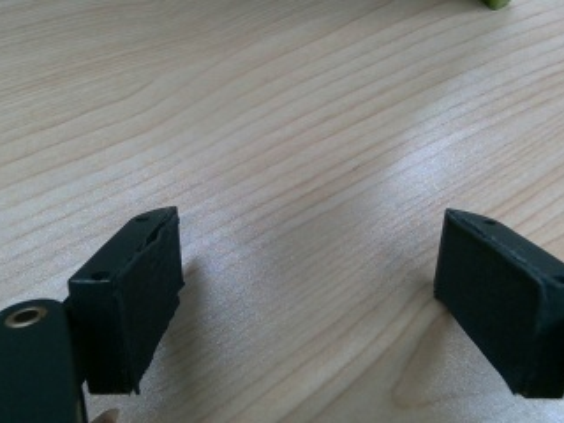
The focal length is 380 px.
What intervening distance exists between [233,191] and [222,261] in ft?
0.08

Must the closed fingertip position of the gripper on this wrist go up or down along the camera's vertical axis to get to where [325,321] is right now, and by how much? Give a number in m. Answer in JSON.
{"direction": "down", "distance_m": 0.021}

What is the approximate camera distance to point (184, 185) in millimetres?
119

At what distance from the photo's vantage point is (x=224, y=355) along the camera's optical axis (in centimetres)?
9.5

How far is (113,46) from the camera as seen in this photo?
15.0cm

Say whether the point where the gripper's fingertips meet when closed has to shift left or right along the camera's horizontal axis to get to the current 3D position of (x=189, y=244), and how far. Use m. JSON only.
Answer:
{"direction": "left", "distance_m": 0.033}

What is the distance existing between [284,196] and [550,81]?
11.2 centimetres

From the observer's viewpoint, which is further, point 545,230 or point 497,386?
point 545,230

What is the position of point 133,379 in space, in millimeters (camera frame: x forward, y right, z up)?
(66, -26, -30)

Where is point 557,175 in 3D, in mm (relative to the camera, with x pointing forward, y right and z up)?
(124, 88, 12)

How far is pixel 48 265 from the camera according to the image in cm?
10.5

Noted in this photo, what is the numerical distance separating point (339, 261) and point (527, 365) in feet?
0.17

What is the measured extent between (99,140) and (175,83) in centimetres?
3.5

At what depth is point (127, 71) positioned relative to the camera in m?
0.14

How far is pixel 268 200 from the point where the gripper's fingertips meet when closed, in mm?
16

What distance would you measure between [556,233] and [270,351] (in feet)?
0.29

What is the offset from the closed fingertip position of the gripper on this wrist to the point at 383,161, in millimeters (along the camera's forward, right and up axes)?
(12, 26, 24)

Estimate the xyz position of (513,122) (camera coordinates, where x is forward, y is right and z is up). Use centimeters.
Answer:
(13.4, 8.0, 3.1)

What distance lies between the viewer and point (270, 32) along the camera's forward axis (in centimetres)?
15.6

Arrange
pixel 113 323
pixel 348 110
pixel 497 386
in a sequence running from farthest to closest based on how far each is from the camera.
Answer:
pixel 348 110 → pixel 497 386 → pixel 113 323

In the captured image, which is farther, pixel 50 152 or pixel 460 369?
pixel 50 152

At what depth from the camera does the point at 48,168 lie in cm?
12.1

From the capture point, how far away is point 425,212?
0.381 ft

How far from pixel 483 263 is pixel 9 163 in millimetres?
138

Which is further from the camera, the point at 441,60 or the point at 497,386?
the point at 441,60

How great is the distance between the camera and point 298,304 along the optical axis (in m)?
0.10

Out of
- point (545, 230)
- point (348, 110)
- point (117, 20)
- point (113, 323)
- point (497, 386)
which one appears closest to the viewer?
point (113, 323)
